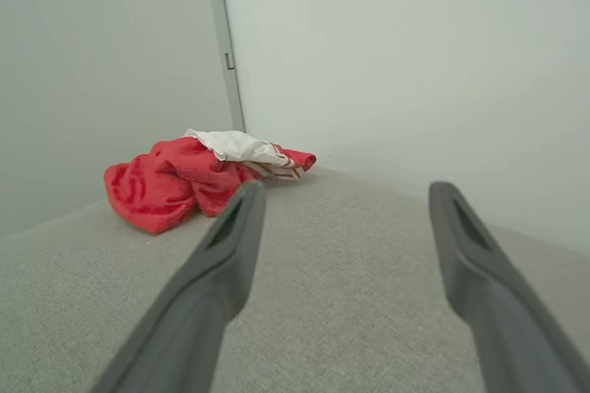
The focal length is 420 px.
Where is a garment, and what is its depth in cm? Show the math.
Position in the image: (175, 179)
Opposite edges: (109, 203), (243, 161)
Size in the image = √((243 - 109)² + (203 - 161)²) = 140 px
True size ≈ 14.9 cm
Distance from the camera = focal length · true size / size in the image = 420 · 14.9 / 140 = 44.7 cm
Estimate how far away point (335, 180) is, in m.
0.564
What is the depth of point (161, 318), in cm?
7.2
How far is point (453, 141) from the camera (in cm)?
62.3
